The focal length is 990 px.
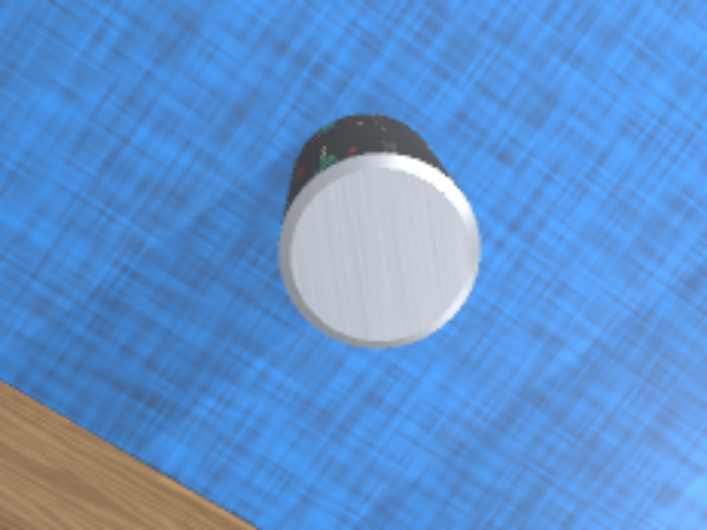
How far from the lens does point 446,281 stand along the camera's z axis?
324mm

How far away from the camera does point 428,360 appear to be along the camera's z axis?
1.513 ft

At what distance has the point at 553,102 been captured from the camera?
431 mm

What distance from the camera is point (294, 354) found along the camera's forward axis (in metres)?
0.458

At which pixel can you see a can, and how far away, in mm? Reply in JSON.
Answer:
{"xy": [376, 236], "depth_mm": 319}

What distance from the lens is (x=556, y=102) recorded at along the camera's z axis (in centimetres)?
43.1

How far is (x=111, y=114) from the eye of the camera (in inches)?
16.86
